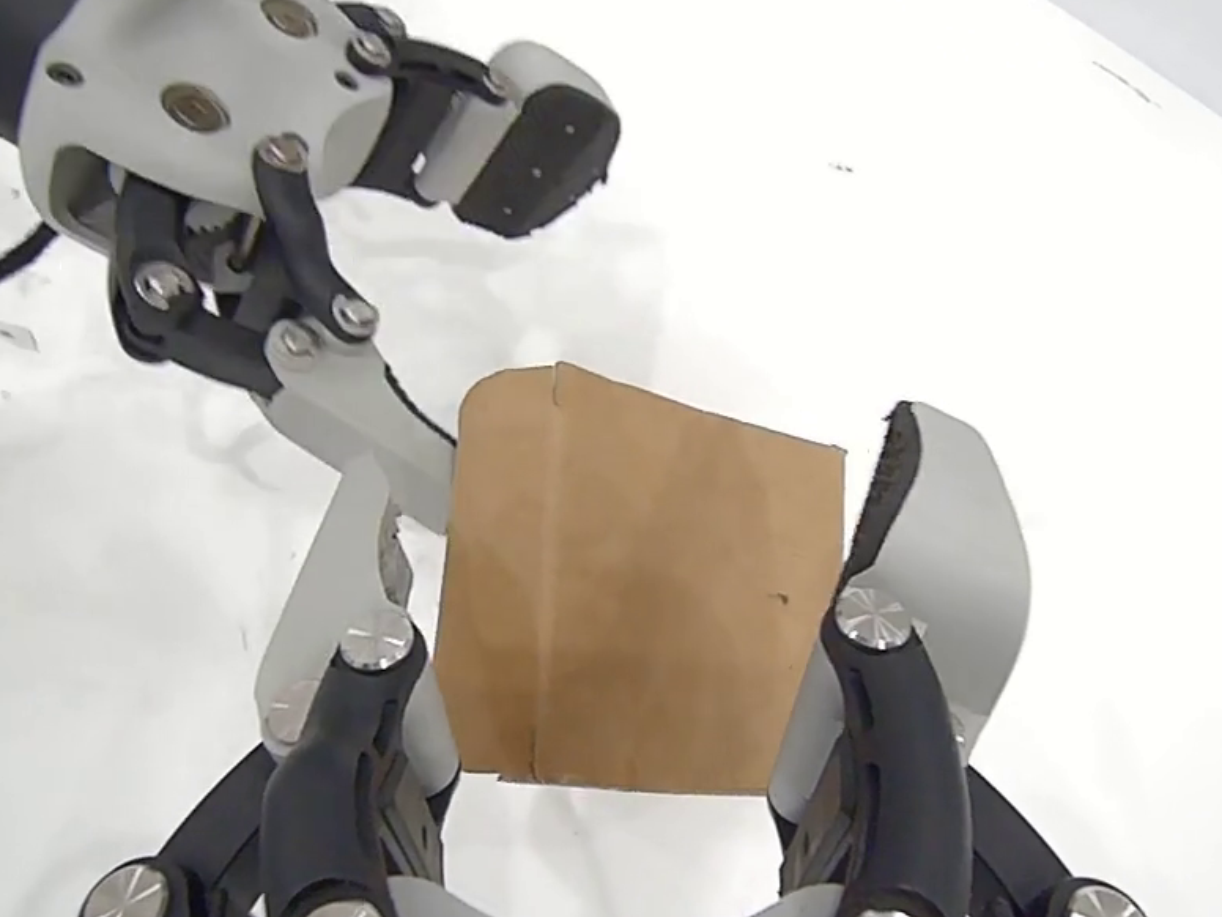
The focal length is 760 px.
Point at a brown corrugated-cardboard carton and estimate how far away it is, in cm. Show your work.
Pixel: (646, 560)
Edge pixels: (619, 786), (661, 398)
Apparent size = √((661 - 619)² + (786 - 398)²) = 390 px
Actual size ≈ 7.9 cm
Distance from the camera = focal length · actual size / apparent size = 760 · 7.9 / 390 = 15.4 cm
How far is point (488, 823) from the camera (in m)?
0.236
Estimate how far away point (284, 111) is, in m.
0.156
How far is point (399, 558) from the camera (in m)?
0.107
